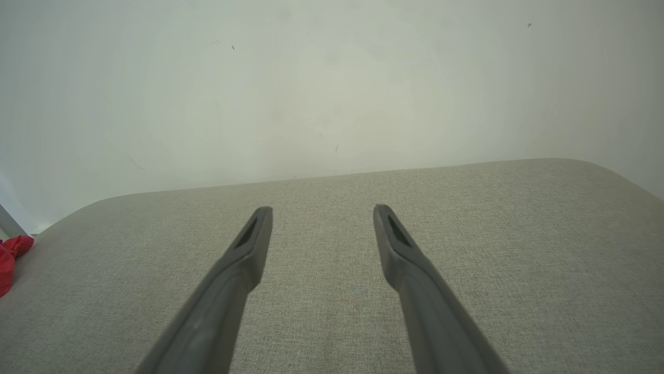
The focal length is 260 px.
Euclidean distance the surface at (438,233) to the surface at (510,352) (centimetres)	12.8
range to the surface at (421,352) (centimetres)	6.4
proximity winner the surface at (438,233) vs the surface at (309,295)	surface at (309,295)
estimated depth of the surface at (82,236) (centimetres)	39.6
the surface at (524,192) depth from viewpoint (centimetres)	32.7
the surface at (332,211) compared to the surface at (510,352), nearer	surface at (510,352)
